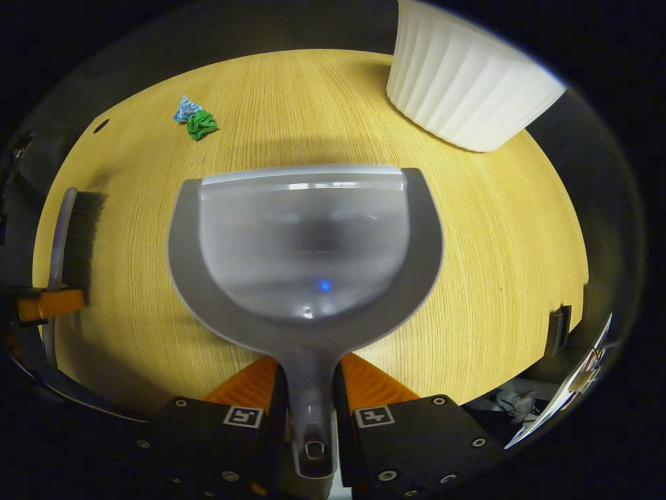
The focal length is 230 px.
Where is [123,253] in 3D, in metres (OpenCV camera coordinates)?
(-0.213, 0.002, 0.150)

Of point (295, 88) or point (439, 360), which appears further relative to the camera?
point (295, 88)

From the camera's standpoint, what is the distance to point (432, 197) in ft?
0.488

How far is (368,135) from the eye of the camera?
0.655ft

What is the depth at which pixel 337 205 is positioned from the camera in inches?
6.49

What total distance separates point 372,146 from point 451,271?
15.1 cm

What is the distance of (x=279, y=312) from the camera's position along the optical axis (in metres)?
0.147

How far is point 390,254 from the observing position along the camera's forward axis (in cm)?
16.3

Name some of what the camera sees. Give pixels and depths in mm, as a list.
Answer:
- dustpan (306, 243): 161 mm

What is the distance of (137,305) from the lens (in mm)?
139

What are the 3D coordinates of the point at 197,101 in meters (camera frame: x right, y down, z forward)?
(-0.191, -0.257, 0.210)

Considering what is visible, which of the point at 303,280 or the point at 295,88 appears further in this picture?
the point at 295,88

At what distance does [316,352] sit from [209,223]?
0.440 feet

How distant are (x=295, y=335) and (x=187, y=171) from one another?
20.4 cm

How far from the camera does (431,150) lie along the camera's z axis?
0.201m

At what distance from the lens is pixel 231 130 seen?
0.194 metres

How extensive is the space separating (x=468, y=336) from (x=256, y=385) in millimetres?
174
